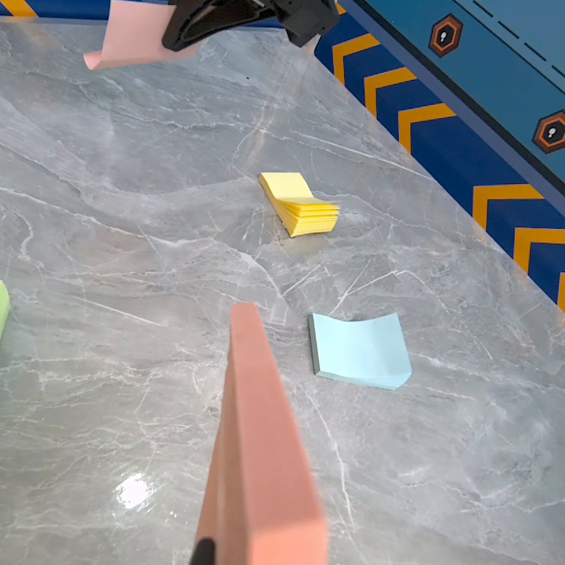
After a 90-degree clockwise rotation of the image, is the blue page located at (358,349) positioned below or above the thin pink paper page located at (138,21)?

below

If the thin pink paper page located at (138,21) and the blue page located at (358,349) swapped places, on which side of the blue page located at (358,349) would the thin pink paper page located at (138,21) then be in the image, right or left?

right

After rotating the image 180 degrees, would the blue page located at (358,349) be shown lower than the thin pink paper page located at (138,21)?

no

